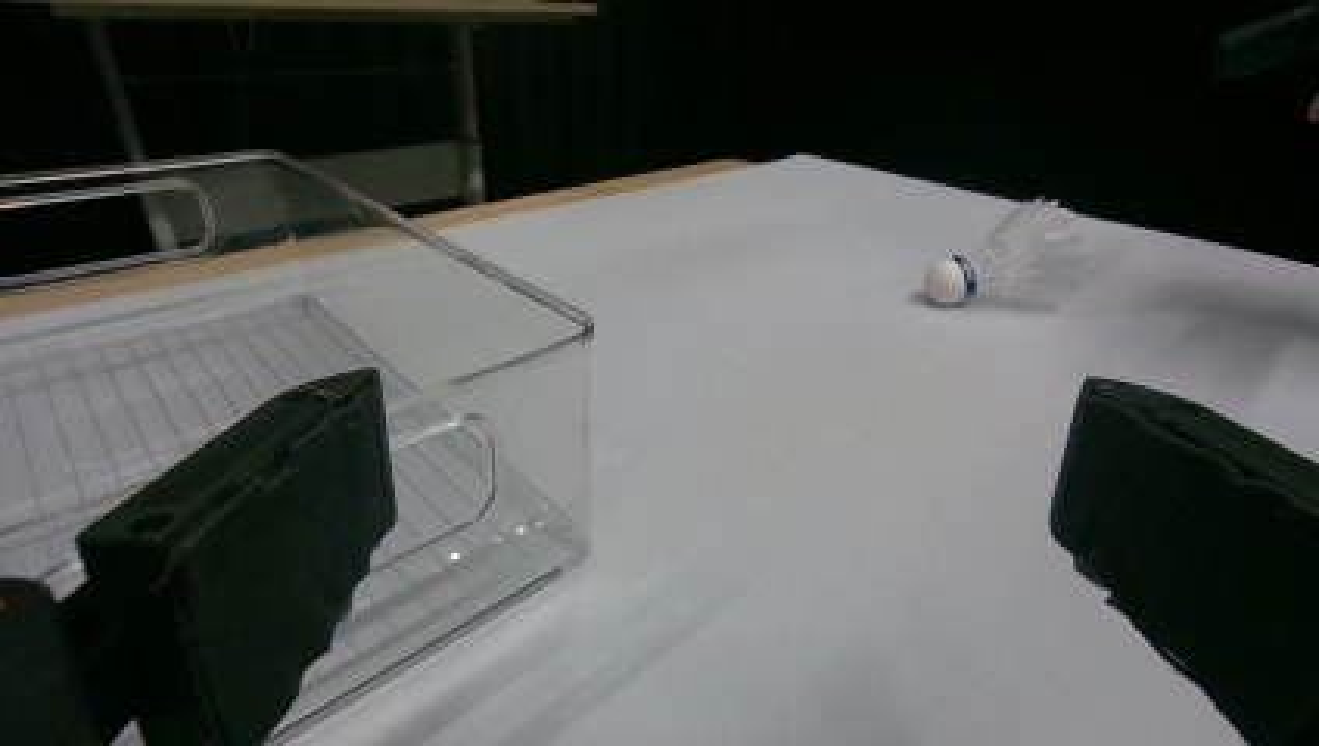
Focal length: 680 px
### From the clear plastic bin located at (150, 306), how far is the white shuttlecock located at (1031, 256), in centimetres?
47.2 centimeters

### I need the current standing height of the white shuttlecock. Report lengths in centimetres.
4.7 centimeters

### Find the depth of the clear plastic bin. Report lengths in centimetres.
33.9 centimeters

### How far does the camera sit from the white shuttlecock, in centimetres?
38.2 centimeters

